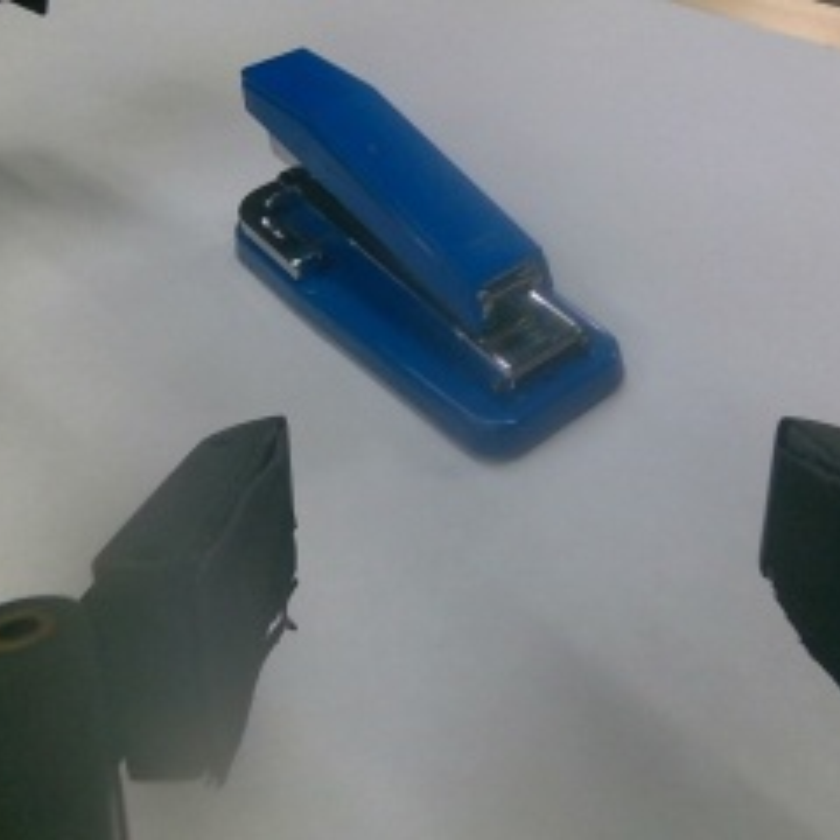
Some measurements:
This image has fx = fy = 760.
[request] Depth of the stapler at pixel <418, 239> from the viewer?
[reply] From where the picture was taken, the stapler at pixel <418, 239> is about 181 millimetres away.
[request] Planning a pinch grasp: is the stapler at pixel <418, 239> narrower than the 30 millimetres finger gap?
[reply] No
